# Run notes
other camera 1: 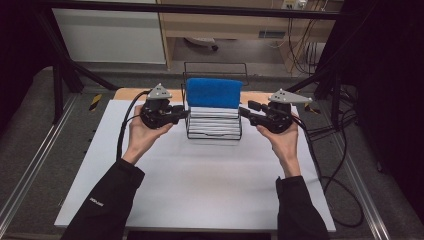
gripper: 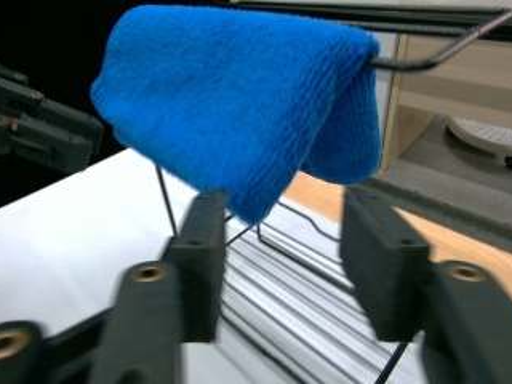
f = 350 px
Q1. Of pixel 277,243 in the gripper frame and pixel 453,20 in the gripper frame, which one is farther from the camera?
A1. Pixel 453,20 in the gripper frame

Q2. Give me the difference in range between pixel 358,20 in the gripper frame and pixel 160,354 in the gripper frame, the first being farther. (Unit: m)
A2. Around 0.975 m

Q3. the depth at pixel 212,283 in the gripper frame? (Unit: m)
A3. Around 0.072 m

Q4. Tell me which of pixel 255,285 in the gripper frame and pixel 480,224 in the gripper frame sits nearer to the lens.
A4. Pixel 255,285 in the gripper frame

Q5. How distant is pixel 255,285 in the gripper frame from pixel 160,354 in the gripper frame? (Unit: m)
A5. Around 0.336 m

